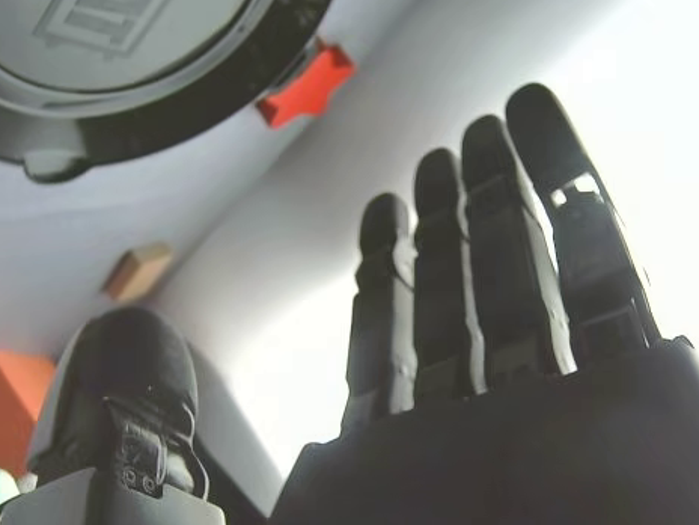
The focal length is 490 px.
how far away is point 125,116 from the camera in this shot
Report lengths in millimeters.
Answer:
232 mm
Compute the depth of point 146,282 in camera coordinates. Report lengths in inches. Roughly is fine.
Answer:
16 in
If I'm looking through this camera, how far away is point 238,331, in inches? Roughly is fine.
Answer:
18 in
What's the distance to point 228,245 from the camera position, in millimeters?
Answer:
428 mm
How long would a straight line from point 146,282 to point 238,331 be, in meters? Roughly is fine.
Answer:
0.09 m
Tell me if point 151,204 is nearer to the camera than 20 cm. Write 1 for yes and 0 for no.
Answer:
0
